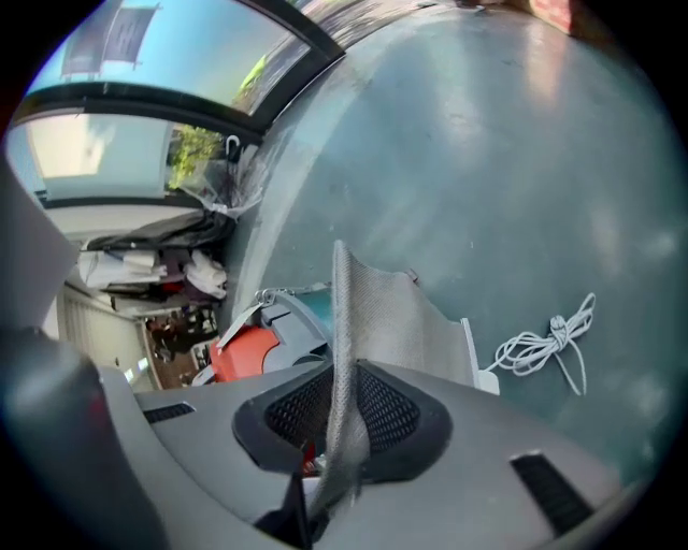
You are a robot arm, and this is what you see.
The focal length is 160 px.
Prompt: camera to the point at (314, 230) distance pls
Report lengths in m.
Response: 0.61m

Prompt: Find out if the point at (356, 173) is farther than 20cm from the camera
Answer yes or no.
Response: yes

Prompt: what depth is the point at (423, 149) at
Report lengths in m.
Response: 0.35m

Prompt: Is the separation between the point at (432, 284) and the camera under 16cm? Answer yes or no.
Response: no

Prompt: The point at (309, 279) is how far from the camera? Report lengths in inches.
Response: 25in

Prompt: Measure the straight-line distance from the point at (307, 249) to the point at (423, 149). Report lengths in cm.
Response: 52cm

